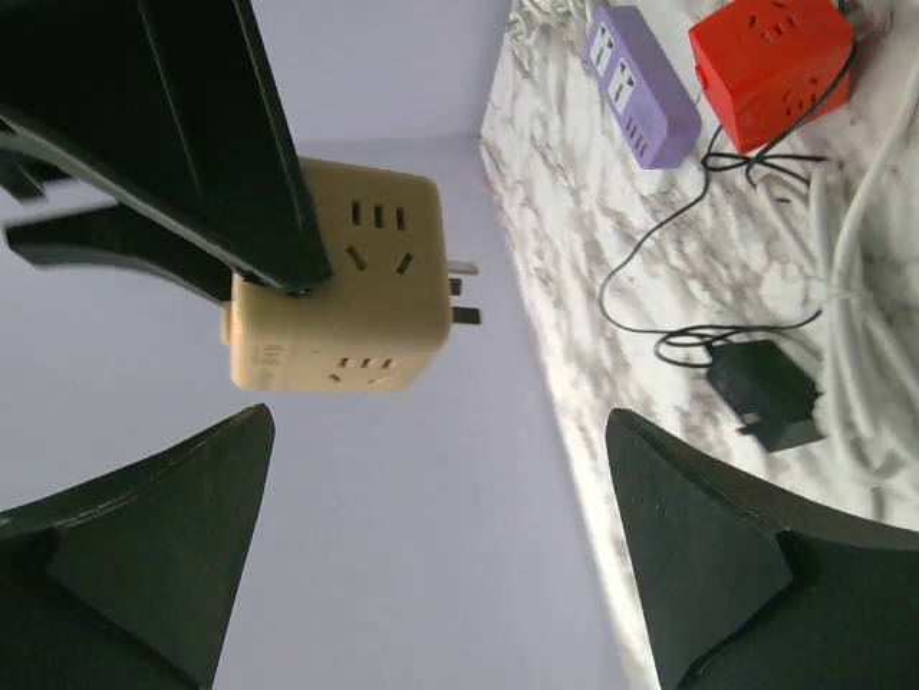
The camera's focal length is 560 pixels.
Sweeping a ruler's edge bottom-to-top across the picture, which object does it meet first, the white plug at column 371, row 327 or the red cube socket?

The white plug

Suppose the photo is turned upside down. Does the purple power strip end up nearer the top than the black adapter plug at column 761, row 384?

No

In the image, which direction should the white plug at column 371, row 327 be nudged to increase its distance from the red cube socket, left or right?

Left

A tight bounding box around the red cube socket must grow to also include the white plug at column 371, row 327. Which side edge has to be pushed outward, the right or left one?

Left

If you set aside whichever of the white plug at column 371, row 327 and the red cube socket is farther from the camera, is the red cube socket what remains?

No

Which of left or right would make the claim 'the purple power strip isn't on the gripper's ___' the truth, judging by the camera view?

Left

